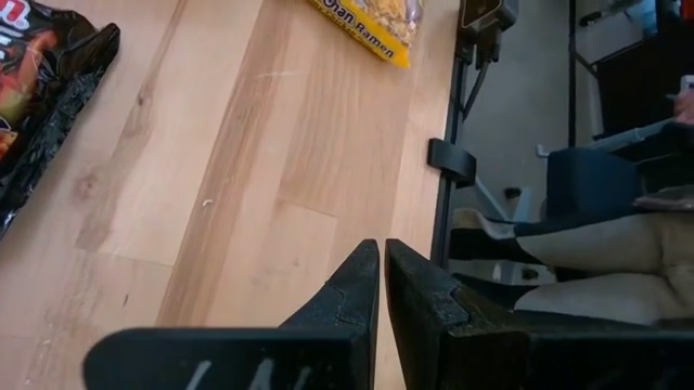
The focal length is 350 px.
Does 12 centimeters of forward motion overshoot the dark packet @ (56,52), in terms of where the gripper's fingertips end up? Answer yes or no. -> yes
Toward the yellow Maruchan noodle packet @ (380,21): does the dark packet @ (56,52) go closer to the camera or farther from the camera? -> farther
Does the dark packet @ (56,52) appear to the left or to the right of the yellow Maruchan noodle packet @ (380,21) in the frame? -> left
